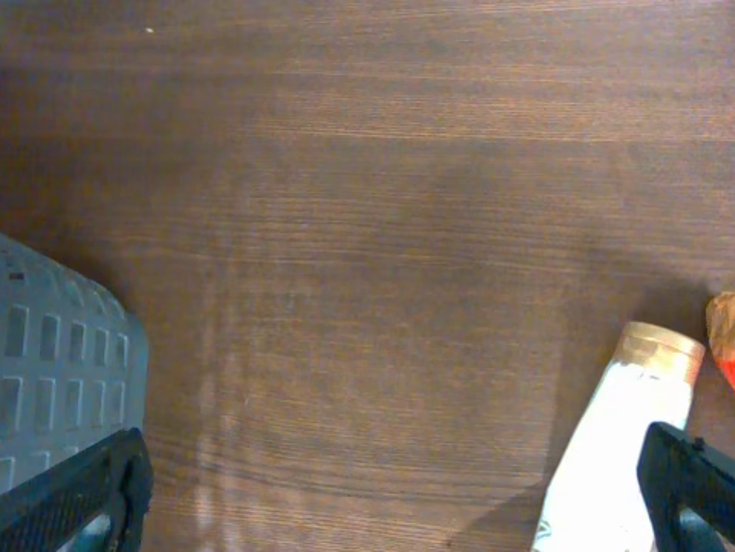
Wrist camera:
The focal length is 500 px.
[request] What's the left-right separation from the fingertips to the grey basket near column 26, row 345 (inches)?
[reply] Left by 7.2 in
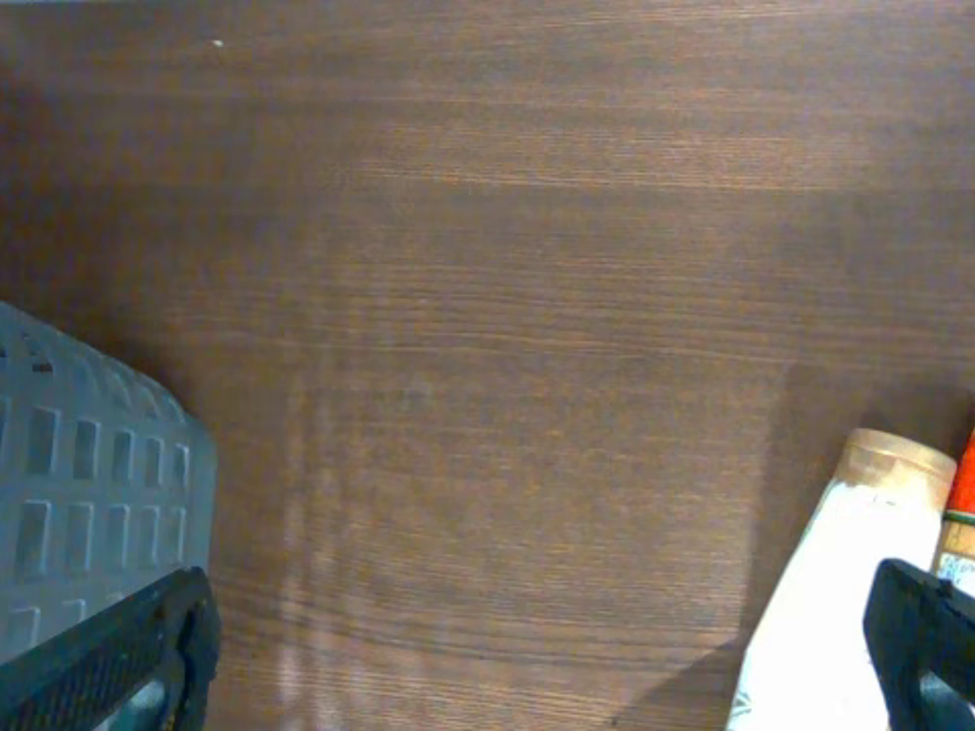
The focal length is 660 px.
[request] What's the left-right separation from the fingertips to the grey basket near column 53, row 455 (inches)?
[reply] Left by 7.2 in
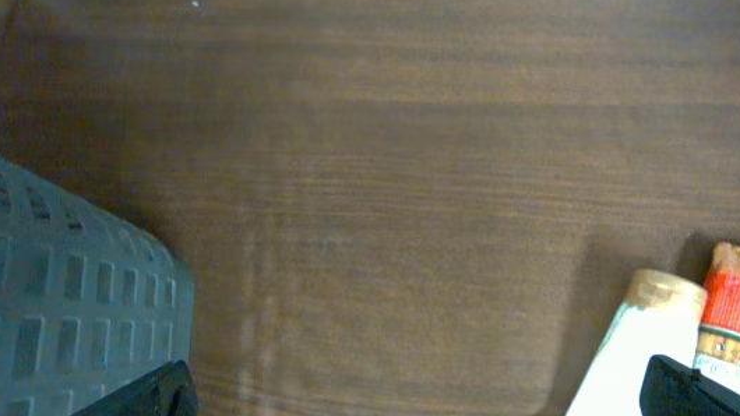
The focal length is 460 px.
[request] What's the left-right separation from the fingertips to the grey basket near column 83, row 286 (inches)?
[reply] Left by 7.4 in
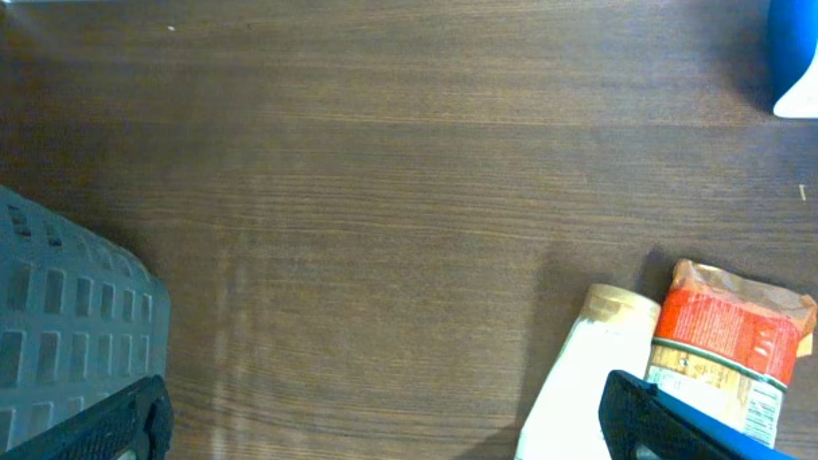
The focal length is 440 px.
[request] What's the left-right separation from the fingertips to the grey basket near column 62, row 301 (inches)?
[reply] Left by 7.2 in
